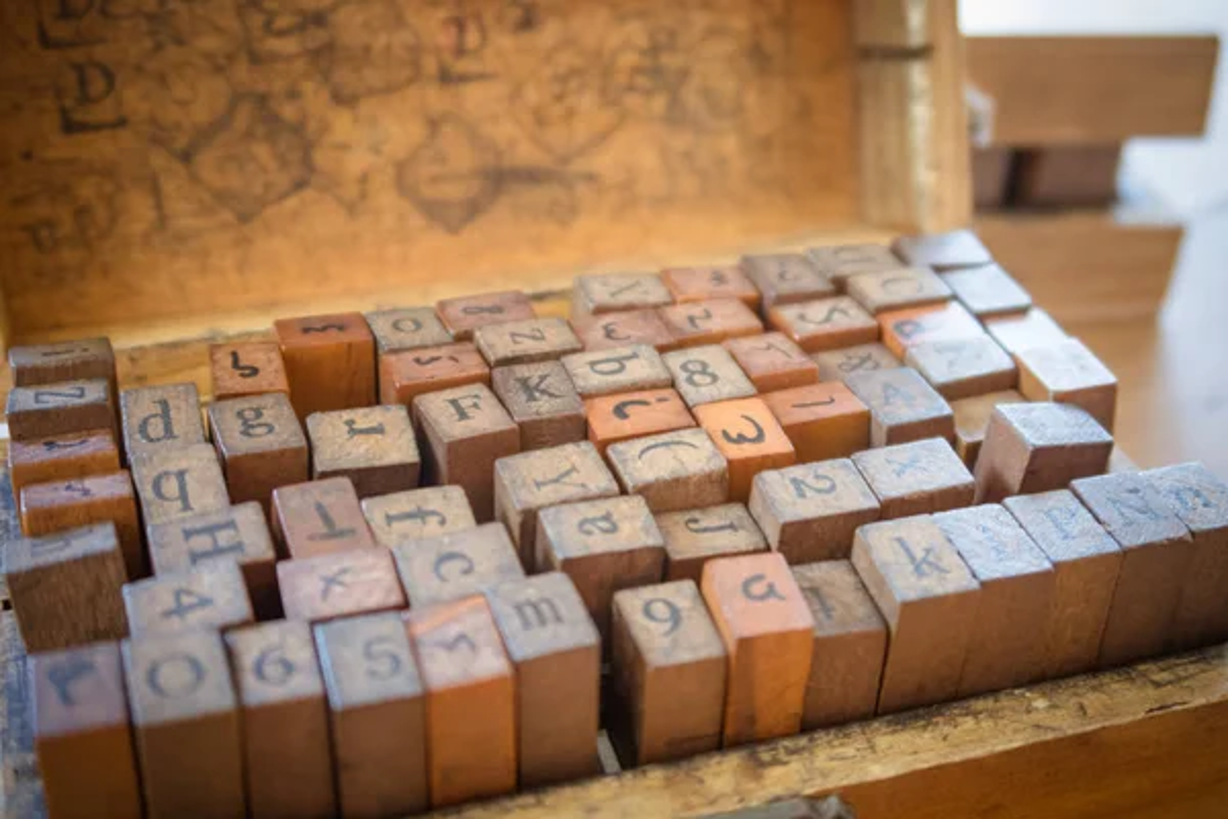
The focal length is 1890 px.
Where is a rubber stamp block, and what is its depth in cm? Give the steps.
Pixel: (551, 676)
Endpoints: (539, 576), (565, 781)
Size in the image = sqrt((565 - 539)**2 + (781 - 576)**2) = 207 px
True size ~ 2.6 cm
Distance from the camera = focal length * true size / size in the image = 1890 * 2.6 / 207 = 23.7 cm
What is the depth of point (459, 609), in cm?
24.0
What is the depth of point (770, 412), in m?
0.29
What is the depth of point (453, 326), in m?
0.31
